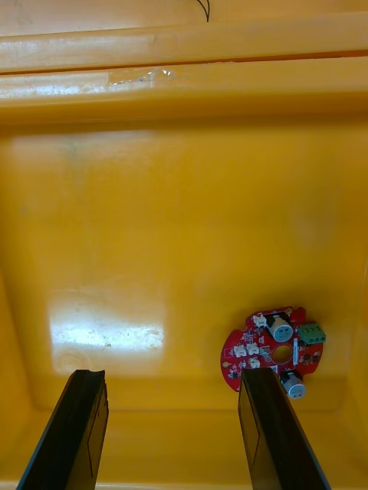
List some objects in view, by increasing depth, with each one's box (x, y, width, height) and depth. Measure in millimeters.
- yellow plastic bin: [0, 15, 368, 475]; 223 mm
- red circuit board: [220, 307, 104, 84]; 244 mm

